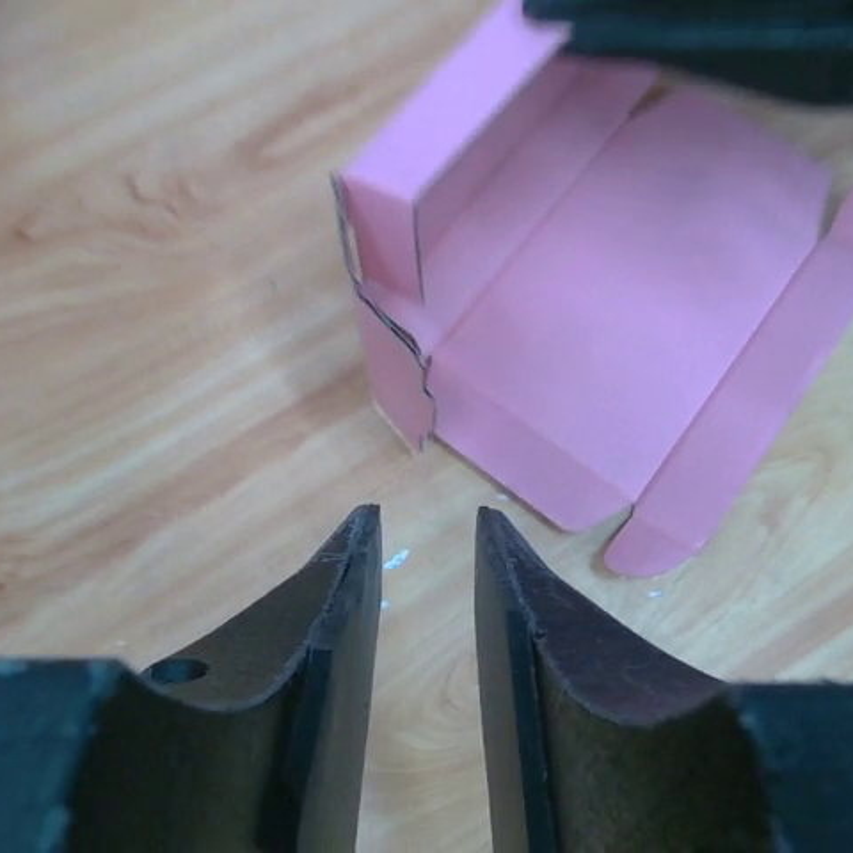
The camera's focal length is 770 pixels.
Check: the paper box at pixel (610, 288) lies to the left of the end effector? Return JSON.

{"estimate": false}

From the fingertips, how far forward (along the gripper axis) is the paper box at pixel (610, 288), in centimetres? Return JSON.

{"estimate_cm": 12.1}

